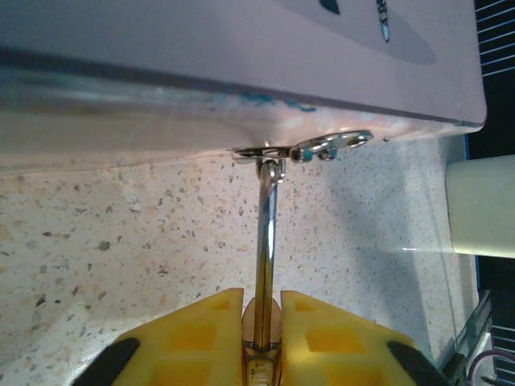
<question>To line the hand up with the hasp @ (322,147), how far left or right, and how far up or down? A rough figure will do.</question>
<answer>Adjust 1 cm right and 5 cm up.</answer>
<question>Quick one: depth of the hasp @ (322,147)? A rough figure will do.</question>
<answer>That's 7 cm.</answer>
